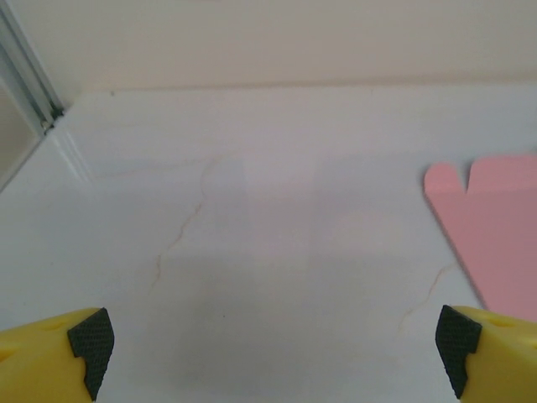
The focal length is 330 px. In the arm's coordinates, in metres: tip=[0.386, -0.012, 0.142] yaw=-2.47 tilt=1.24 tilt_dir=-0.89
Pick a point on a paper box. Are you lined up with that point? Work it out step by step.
Paper box: at (495, 243)
Spot straight below the gripper: below the image
Offset right in the image ≈ 0.179 m
Offset up in the image ≈ 0.124 m
Image right, in the arm's axes = (cos(yaw), sin(yaw)) = (cos(-2.47), sin(-2.47)) = (-0.783, -0.622)
Image up, in the arm's axes = (-sin(yaw), cos(yaw)) = (0.622, -0.783)
Move = offset right * image right + offset up * image up = 0.179 * (-0.783, -0.622) + 0.124 * (0.622, -0.783) = (-0.063, -0.208) m
New position = tip + move = (0.386, -0.012) + (-0.063, -0.208) = (0.323, -0.220) m
Length of the move = sqrt((-0.063)^2 + (-0.208)^2) = 0.217 m
Lined up (within 0.02 m)? 0.217 >= 0.02, so no
